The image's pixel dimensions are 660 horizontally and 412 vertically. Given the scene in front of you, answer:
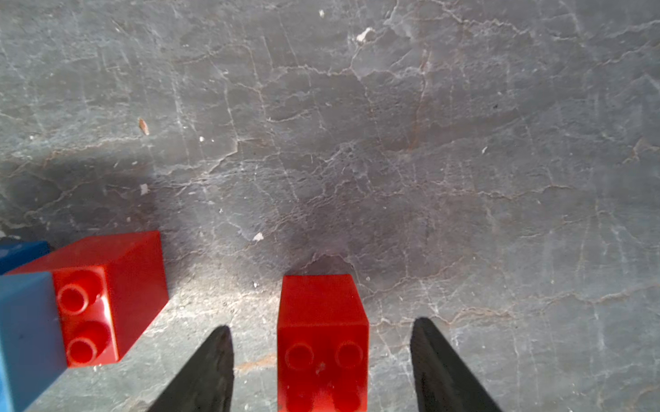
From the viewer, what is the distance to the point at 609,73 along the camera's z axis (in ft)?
0.459

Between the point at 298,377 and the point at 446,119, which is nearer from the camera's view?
the point at 298,377

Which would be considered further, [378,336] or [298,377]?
[378,336]

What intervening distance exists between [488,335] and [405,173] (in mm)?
88

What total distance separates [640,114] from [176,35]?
215 millimetres

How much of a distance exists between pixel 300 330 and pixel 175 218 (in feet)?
0.244

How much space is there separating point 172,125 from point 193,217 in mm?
39

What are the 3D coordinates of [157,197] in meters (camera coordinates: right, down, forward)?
(-0.076, -0.004, 0.130)

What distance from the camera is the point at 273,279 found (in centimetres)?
14.2

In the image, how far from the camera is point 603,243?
0.510 feet

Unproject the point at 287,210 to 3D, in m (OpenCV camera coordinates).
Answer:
(-0.019, 0.001, 0.137)

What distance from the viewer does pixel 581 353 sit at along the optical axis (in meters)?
0.166

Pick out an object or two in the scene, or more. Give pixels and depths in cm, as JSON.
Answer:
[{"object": "small red brick", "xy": [322, 338], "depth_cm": 10.2}]

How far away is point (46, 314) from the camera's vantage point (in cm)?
9.1

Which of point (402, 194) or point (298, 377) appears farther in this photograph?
point (402, 194)

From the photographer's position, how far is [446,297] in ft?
0.500

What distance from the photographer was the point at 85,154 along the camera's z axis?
0.124 meters

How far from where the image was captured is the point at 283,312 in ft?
0.360
